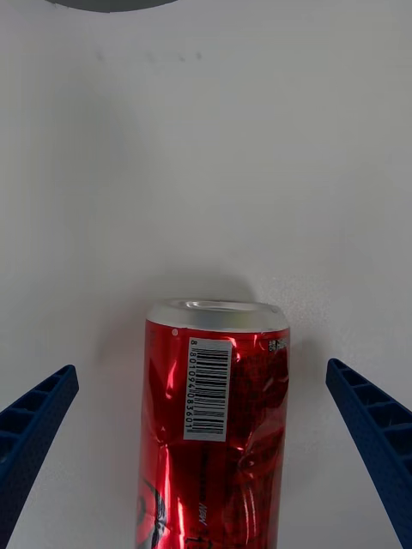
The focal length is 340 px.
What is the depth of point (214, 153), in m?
0.154
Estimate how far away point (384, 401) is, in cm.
11.0
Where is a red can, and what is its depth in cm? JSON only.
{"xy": [215, 429], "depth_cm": 10.3}
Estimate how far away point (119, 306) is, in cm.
14.9
